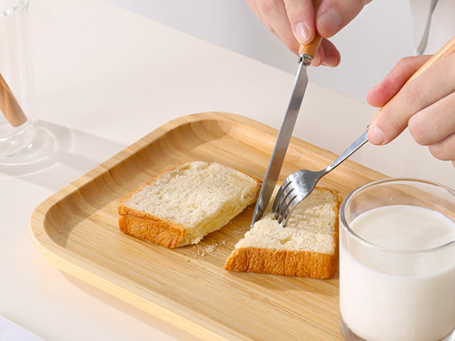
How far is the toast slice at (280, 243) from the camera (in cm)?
110.4
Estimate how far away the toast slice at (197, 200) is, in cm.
114.8
